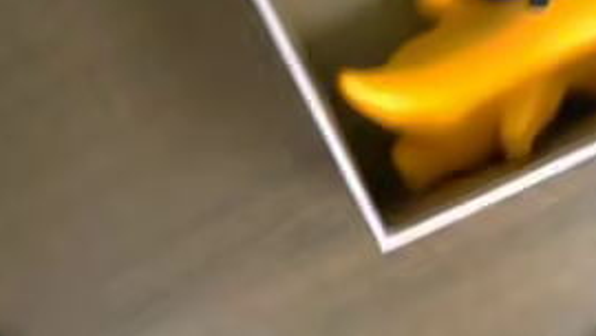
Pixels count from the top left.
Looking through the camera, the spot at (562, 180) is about 37 centimeters away.
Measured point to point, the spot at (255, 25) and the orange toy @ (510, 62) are 14 centimeters apart.
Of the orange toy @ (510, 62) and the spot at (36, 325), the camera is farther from the spot at (36, 325).
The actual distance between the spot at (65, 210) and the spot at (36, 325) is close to 7 centimeters.
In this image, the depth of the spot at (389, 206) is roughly 34 centimeters.
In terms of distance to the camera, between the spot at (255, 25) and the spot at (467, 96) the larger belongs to the spot at (255, 25).
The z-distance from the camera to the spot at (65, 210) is 40 centimeters.
